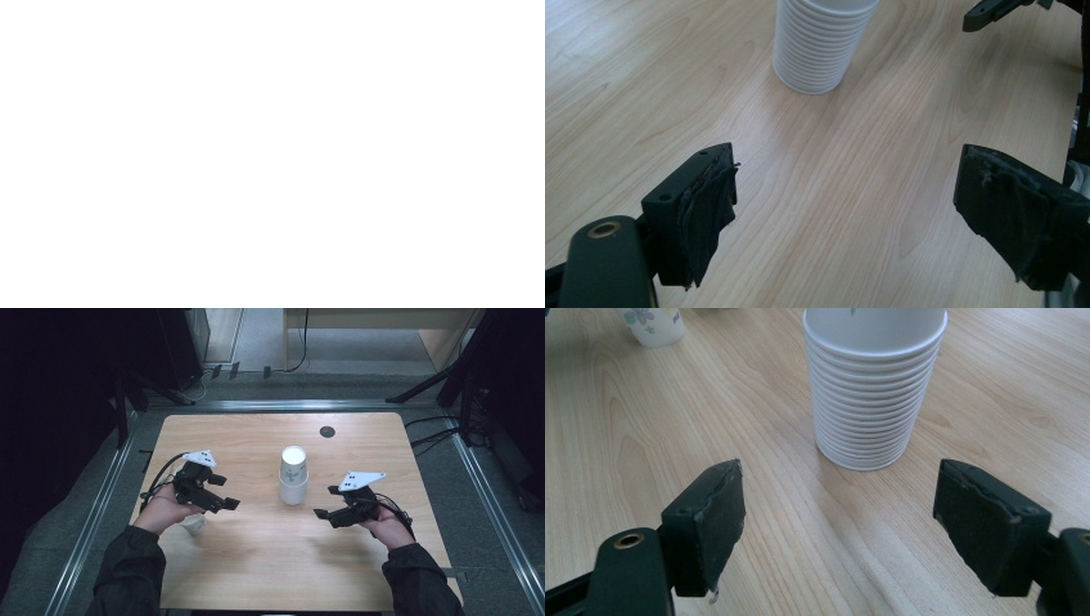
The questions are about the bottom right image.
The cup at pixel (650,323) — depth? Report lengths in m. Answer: It's roughly 0.29 metres from the lens.
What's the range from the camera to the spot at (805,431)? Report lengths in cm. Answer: It's about 23 centimetres away.
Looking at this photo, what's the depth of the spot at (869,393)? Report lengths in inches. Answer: 6 inches, roughly.
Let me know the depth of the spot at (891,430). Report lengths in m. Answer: Somewhere near 0.17 metres.
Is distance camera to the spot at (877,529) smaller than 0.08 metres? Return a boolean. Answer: False
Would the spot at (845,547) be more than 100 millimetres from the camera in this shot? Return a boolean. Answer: True
